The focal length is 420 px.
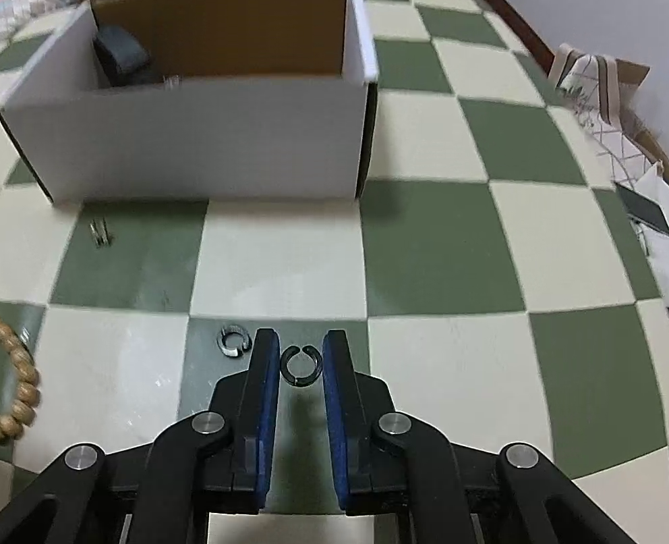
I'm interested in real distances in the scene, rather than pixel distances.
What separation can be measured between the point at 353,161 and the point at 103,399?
0.484 ft

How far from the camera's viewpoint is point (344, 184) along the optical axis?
19.2cm

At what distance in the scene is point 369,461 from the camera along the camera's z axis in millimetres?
69

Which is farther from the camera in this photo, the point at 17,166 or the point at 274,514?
the point at 17,166

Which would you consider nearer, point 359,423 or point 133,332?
point 359,423

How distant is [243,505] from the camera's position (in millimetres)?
64

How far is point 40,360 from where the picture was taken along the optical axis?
0.490ft

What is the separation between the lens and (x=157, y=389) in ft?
0.49

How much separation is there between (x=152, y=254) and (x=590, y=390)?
21.2 centimetres

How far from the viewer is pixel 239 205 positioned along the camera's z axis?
0.20 meters

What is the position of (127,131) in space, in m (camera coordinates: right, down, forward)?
(-0.088, -0.059, 0.156)

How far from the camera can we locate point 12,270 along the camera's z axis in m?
0.17

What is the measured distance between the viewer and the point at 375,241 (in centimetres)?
19.2

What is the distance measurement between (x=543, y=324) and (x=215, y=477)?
6.28 inches

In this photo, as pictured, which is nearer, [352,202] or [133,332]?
[133,332]

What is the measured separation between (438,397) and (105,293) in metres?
0.15

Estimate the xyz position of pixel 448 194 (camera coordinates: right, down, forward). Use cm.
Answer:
(6.0, -4.0, 20.9)
